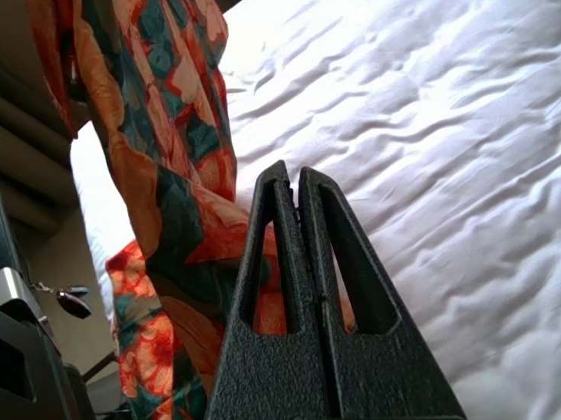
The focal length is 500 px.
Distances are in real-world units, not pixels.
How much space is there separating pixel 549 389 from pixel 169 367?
16.73 inches

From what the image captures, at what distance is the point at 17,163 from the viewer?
1483 millimetres

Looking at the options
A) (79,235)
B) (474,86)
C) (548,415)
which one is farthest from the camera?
(79,235)

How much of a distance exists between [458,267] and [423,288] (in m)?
0.04

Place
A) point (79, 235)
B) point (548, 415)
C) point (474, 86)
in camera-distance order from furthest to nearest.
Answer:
point (79, 235) > point (474, 86) > point (548, 415)

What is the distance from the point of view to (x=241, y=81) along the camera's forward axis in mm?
788

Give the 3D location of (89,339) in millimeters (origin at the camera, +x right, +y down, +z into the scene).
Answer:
(-571, 385, 1448)

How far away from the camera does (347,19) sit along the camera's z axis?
2.479 feet

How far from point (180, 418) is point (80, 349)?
39.55 inches

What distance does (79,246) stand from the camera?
1.64 metres

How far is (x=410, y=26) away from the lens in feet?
2.31

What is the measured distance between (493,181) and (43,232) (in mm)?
1581

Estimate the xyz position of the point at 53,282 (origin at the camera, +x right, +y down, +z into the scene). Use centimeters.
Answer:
(-76.0, 24.2, 161.3)

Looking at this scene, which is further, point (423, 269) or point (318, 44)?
point (318, 44)

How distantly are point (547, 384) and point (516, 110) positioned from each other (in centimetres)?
30.9

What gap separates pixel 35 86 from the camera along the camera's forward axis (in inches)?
57.51

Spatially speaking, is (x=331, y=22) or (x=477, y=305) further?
(x=331, y=22)

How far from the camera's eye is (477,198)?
56.7cm

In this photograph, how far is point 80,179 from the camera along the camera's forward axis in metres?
0.86

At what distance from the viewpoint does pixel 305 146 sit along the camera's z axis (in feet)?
2.26

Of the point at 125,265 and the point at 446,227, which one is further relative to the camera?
the point at 125,265

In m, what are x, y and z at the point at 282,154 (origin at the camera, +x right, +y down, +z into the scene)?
(0.001, -0.079, 0.702)

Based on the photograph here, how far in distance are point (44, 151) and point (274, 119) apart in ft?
3.67
